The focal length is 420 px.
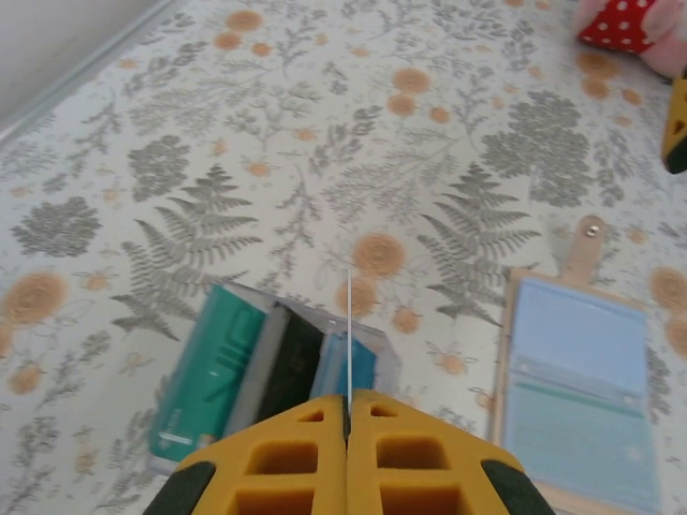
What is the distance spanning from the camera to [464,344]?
0.301 metres

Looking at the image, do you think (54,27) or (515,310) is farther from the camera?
(54,27)

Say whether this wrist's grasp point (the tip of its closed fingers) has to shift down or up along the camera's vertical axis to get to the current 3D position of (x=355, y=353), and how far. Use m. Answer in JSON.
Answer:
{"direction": "down", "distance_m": 0.021}

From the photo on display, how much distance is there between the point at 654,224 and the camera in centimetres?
36.6

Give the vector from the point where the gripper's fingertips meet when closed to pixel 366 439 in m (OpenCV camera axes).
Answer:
(0.003, -0.005, -0.024)

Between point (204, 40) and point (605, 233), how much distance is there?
1.444ft

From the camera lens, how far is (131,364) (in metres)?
0.279

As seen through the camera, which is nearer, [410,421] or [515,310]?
[410,421]

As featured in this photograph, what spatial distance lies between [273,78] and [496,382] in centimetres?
34.9

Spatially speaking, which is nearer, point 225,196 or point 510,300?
point 510,300

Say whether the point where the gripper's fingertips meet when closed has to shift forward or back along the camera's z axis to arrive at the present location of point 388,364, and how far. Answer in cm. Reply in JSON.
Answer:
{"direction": "forward", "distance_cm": 19.5}

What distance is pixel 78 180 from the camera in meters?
0.349

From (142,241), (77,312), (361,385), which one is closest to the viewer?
(361,385)

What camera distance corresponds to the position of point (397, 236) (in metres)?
0.343

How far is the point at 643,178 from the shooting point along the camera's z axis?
0.393 meters

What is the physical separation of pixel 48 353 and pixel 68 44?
34.7cm

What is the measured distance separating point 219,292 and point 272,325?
0.035 metres

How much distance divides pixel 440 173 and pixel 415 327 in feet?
0.495

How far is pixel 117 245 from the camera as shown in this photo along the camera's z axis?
0.323 m

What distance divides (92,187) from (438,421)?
0.361 metres

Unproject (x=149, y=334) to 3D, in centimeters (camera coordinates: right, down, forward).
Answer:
(-13.0, 5.3, 29.0)

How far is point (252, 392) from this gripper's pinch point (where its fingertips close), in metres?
0.133

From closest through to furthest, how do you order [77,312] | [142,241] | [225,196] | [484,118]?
[77,312]
[142,241]
[225,196]
[484,118]

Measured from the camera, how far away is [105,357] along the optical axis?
280 mm

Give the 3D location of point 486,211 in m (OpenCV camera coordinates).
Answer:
(0.127, -0.039, 0.361)

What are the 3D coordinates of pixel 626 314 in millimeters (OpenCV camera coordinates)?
(215, 43, 312)

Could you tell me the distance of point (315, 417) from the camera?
0.080 meters
